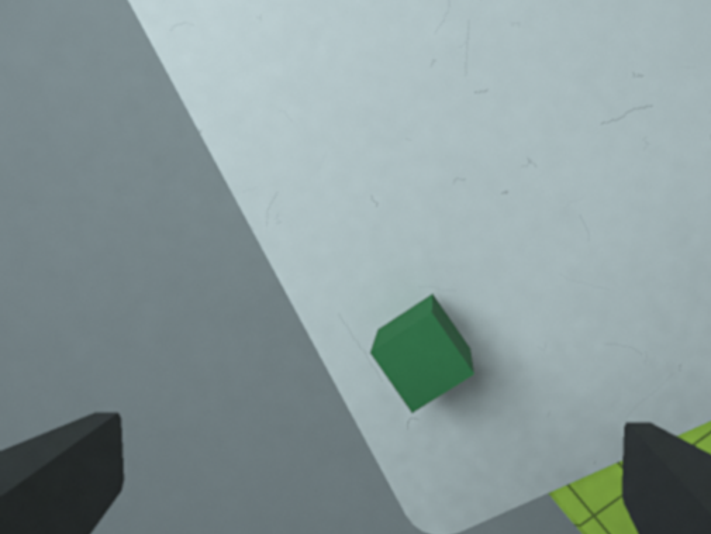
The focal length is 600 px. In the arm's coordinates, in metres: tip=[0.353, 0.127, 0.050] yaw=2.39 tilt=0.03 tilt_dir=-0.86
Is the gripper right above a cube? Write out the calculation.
Cube: at (423, 354)
Going straight down, the gripper lands at: (394, 338)
Offset right in the image ≈ 0.009 m
Offset up in the image ≈ -0.004 m
Image right, in the arm's axes = (cos(yaw), sin(yaw)) = (cos(2.39), sin(2.39)) = (-0.731, 0.683)
Image up, in the arm's axes = (-sin(yaw), cos(yaw)) = (-0.683, -0.731)
Move = offset right * image right + offset up * image up = 0.009 * (-0.731, 0.683) + (-0.004) * (-0.683, -0.731) = (-0.004, 0.009) m
Target = tip + move = (0.353, 0.127) + (-0.004, 0.009) = (0.349, 0.136) m
Distance to move = sqrt((-0.004)^2 + 0.009^2) = 0.010 m
Lined up (within 0.02 m)? 0.010 < 0.02, so yes
